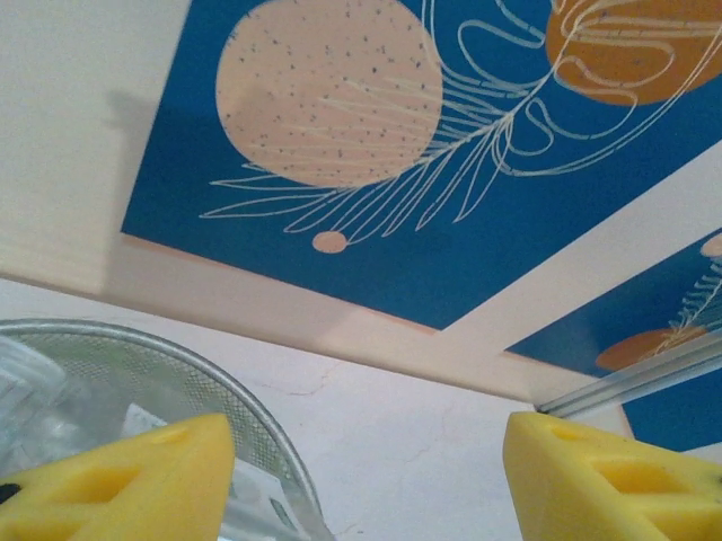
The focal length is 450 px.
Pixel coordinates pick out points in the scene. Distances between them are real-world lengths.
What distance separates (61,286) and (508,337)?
58.2cm

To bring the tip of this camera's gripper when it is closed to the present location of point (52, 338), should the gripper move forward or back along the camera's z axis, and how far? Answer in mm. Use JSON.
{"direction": "forward", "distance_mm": 125}

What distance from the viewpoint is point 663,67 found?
0.325 m

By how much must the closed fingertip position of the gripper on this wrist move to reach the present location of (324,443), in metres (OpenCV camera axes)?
(-0.050, 0.190, 0.480)

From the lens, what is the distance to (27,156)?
0.360 m

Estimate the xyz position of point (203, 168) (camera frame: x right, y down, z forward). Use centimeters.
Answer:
(-13.5, -8.7, 37.9)

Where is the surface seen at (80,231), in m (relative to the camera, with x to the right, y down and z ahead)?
(-0.277, -0.038, 0.433)

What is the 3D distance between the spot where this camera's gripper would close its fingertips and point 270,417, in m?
0.183

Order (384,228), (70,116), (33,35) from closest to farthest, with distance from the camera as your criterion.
1. (33,35)
2. (70,116)
3. (384,228)

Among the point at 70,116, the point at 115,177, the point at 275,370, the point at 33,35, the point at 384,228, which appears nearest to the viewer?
the point at 33,35

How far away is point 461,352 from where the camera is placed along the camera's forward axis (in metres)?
0.678

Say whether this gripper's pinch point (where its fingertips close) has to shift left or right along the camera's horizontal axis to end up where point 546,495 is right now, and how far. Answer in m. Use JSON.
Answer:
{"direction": "right", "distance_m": 0.029}

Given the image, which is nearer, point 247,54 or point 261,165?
point 247,54

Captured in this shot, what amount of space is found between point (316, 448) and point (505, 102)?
453 mm

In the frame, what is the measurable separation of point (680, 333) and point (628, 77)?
500 mm

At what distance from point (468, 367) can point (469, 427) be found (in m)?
0.101

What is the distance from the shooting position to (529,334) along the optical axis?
64.2cm

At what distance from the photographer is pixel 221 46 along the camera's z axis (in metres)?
0.298

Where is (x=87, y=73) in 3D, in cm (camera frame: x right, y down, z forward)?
(-19.3, -13.8, 30.8)

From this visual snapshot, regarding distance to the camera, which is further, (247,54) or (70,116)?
(70,116)

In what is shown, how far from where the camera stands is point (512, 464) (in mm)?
89

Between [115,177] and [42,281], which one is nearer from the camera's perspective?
[115,177]

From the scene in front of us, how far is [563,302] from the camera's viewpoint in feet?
1.899

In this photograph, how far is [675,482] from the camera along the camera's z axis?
0.210 feet

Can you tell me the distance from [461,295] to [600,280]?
0.170 metres

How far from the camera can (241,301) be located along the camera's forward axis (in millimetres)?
543

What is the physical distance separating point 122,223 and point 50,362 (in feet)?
0.858
